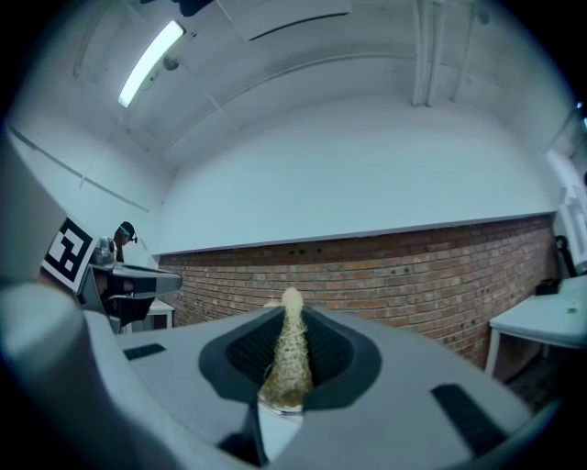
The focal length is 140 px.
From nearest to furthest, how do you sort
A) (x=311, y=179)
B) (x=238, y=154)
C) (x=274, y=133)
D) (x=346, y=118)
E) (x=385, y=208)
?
(x=385, y=208), (x=311, y=179), (x=346, y=118), (x=274, y=133), (x=238, y=154)

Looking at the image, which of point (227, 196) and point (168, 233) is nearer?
point (227, 196)

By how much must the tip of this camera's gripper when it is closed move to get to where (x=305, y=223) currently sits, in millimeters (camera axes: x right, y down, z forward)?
(74, -133, 732)

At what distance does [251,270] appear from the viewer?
1.023m

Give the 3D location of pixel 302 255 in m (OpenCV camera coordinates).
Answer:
(0.050, 0.129, 0.931)

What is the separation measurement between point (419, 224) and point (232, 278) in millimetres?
1349

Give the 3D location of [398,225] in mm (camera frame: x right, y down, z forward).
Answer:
(568, -62, 655)

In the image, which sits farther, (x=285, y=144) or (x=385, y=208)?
(x=285, y=144)

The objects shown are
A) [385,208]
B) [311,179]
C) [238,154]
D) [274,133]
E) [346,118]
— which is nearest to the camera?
[385,208]

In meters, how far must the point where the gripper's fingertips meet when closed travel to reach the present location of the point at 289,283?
0.835

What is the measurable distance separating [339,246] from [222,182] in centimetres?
128.1

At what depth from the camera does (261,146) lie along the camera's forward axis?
1.250m

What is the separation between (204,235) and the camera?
1.137 metres

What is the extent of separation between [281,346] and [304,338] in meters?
0.019

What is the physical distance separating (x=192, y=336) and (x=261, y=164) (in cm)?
132.4

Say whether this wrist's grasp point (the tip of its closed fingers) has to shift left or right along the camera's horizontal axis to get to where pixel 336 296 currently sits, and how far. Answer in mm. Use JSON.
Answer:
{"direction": "right", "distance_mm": 256}

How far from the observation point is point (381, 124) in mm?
882

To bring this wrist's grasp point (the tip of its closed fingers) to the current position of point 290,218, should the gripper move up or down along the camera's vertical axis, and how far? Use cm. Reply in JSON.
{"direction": "up", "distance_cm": 16.7}

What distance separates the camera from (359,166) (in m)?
0.836

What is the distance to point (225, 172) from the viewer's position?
1328 millimetres

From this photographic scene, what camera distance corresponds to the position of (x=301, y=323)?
10.3 cm

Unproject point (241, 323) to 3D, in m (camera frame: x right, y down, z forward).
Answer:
(-0.032, 0.053, 0.073)

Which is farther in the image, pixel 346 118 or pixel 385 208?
pixel 346 118

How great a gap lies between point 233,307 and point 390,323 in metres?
1.093

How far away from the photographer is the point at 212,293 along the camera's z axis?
3.564 ft

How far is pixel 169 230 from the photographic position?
4.765ft

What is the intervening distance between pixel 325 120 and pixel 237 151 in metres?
1.009
